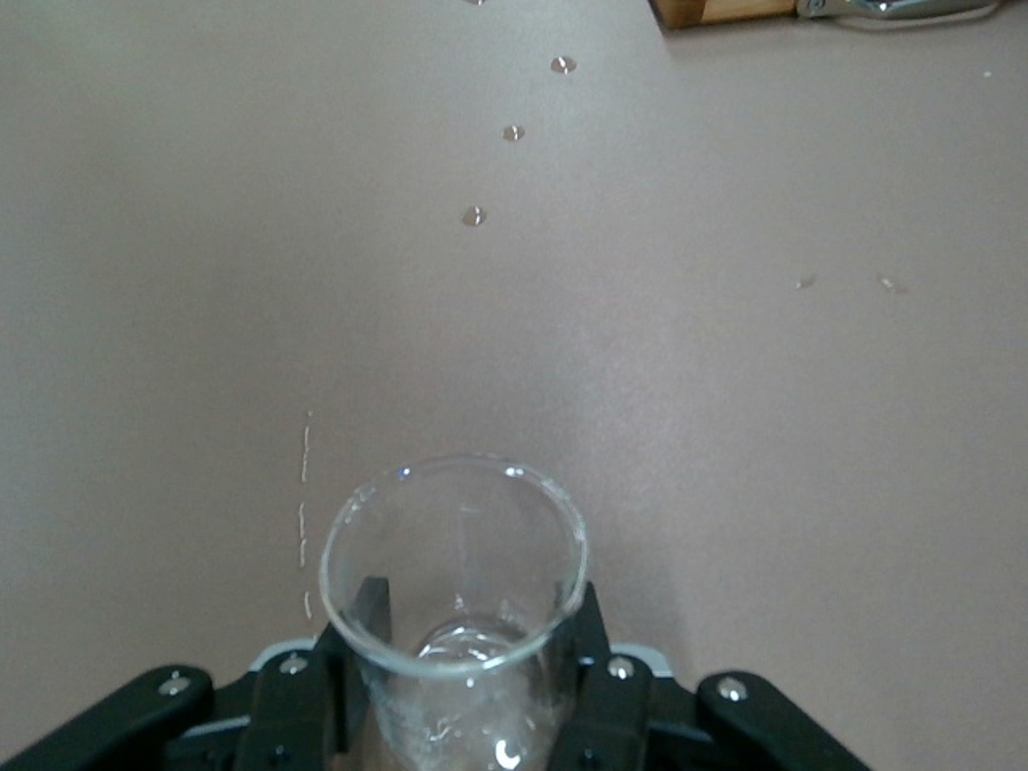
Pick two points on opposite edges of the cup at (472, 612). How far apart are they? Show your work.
Real size ≈ 5.2 cm
Endpoints: (328, 612), (574, 612)
Size in the image = 574 - 328 = 246 px
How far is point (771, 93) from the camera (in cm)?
26.6
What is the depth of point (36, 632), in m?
0.170
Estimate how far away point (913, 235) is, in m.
0.222
